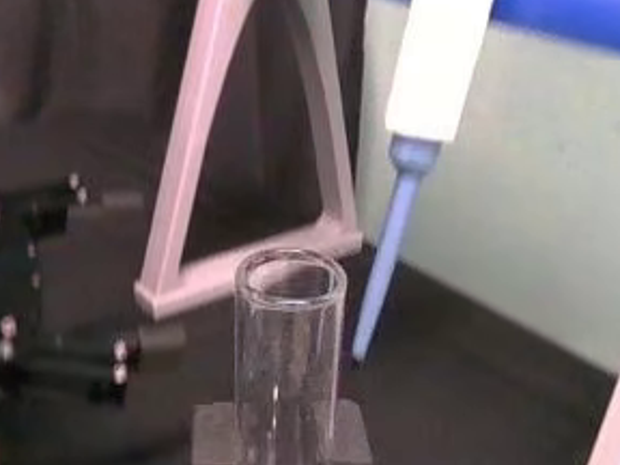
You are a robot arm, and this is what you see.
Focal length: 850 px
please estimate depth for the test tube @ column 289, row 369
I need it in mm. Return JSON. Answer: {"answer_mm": 140}
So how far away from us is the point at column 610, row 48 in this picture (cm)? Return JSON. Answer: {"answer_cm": 30}
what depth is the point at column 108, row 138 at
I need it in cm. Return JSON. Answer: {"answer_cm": 73}
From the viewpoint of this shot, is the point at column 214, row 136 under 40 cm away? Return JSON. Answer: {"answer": false}
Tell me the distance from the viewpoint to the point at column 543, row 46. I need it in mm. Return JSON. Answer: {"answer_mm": 788}
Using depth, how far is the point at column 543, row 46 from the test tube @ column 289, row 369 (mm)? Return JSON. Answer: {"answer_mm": 710}
